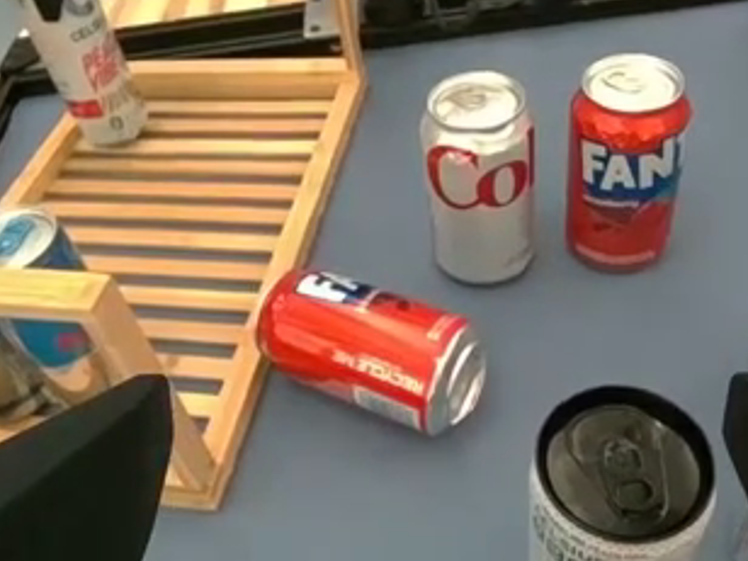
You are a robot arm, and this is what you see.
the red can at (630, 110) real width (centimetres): 5.9
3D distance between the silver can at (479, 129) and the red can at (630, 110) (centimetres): 7.9
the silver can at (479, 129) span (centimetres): 12.7
